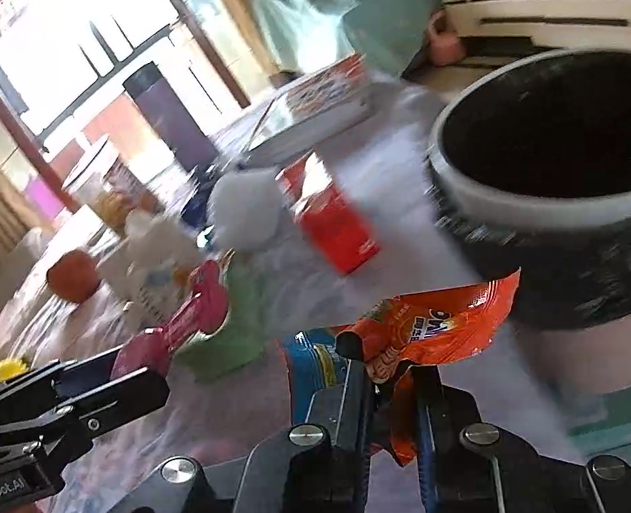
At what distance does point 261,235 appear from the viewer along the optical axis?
1.080 feet

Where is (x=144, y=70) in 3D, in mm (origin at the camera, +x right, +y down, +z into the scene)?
(-226, -230, 464)

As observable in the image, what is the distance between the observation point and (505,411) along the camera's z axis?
149 mm

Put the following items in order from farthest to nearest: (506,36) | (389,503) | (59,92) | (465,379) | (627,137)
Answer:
(59,92) > (506,36) > (627,137) > (465,379) > (389,503)

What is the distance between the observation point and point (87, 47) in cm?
270.6

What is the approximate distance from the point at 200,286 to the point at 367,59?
1.574 metres

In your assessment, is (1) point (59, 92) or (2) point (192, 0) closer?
(2) point (192, 0)

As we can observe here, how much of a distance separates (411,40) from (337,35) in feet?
1.021

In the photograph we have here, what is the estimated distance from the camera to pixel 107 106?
2.963m

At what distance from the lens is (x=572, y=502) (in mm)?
57

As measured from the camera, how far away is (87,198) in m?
0.519

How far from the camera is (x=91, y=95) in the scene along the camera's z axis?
2890mm

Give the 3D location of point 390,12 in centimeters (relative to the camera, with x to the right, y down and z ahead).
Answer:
(27.3, -100.0, 148.6)

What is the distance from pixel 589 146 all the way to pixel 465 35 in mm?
1542

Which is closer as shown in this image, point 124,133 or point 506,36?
point 506,36

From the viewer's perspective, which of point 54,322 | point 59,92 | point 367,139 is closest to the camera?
point 367,139

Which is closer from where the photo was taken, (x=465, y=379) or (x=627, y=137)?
(x=465, y=379)

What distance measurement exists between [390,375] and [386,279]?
11.8 cm

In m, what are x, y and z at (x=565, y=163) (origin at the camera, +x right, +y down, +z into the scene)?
(0.193, -0.073, 0.279)

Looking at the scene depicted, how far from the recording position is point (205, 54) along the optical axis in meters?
2.215

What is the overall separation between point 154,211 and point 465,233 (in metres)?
0.484

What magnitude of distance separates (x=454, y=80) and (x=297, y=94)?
3.929 feet

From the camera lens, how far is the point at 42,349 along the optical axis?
0.515 m
